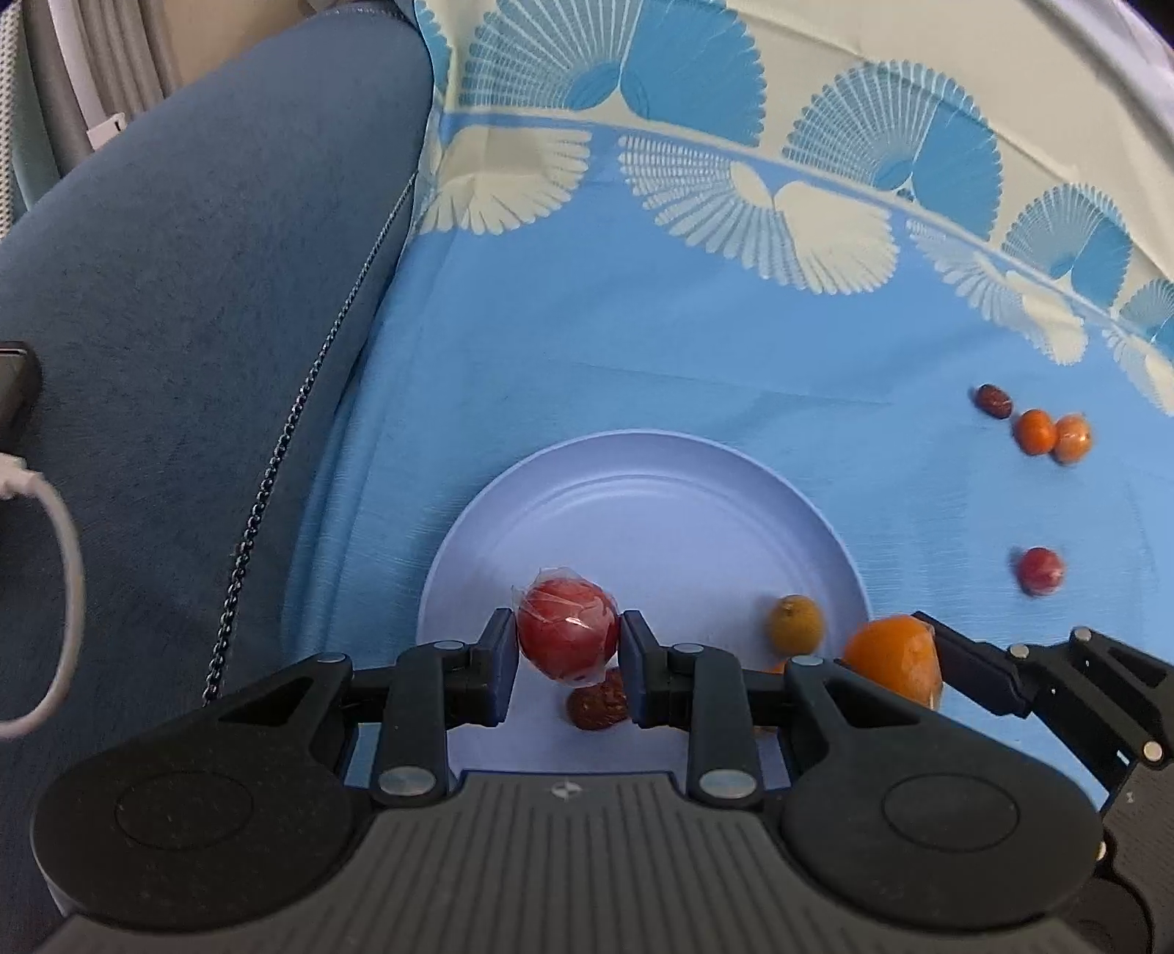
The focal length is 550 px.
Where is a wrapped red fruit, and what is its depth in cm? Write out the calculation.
Location: (567, 628)
Opposite edges: (544, 675), (588, 581)
Span in pixels = sqrt((588 - 544)^2 + (675 - 581)^2) = 104 px
True span: about 2.8 cm
Depth = focal length * true span / span in pixels = 550 * 2.8 / 104 = 14.8 cm
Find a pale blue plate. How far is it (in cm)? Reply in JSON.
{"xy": [646, 507], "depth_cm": 25.9}
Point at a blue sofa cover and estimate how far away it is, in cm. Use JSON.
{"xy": [661, 353], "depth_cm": 32.5}
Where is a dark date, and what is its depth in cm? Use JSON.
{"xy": [596, 709], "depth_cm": 20.0}
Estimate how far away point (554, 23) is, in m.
0.32
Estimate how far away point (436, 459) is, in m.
0.27
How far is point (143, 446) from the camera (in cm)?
13.6
